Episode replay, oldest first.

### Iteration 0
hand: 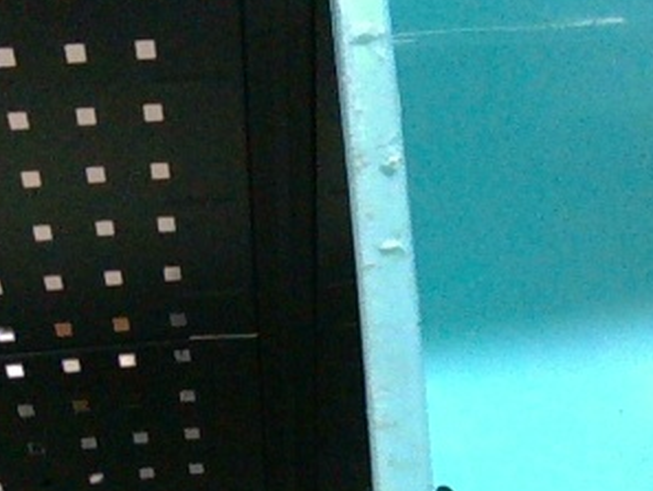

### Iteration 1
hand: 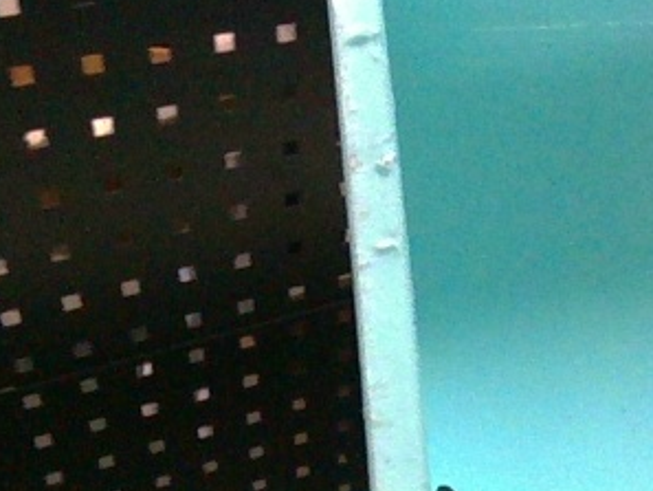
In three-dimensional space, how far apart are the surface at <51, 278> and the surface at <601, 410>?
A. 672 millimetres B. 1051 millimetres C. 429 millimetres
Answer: C
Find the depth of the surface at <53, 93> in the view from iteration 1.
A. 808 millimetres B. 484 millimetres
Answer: B
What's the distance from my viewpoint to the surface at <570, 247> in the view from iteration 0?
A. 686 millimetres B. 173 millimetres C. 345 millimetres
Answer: B
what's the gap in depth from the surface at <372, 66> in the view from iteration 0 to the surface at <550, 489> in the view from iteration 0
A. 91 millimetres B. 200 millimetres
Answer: A
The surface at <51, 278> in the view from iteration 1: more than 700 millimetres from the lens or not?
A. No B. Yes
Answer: A
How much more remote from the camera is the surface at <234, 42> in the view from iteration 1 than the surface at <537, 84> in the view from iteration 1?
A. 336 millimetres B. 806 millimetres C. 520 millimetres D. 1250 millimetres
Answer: A
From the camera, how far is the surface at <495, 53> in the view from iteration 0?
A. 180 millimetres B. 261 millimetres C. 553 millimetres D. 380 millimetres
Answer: A
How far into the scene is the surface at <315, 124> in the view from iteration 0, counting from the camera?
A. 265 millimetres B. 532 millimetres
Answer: B
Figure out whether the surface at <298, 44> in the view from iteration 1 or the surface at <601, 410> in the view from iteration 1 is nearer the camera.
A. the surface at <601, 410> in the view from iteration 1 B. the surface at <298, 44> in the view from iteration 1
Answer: A
